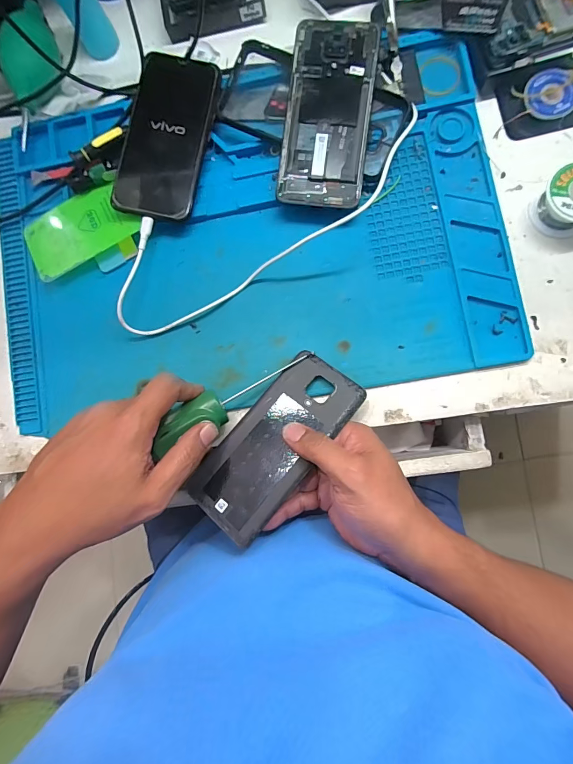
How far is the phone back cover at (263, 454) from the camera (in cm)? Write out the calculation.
Edges: (337, 370), (212, 520)
Physical size across the line of sight ≈ 16.6 cm
Apparent size = √((337 - 212)² + (520 - 370)²) = 195 px
Focal length ≈ 360 px
Depth = focal length × physical size / apparent size = 360 × 16.6 / 195 = 30.6 cm
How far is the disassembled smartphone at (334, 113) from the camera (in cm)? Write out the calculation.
Edges: (340, 21), (317, 207)
Physical size across the line of sight ≈ 16.7 cm
Apparent size = √((340 - 317)² + (207 - 21)²) = 187 px
Depth = focal length × physical size / apparent size = 360 × 16.7 / 187 = 32.1 cm
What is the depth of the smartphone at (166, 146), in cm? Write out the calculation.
Edges: (187, 59), (147, 216)
Physical size across the line of sight ≈ 15.3 cm
Apparent size = √((187 - 147)² + (216 - 59)²) = 162 px
Depth = focal length × physical size / apparent size = 360 × 15.3 / 162 = 34.0 cm
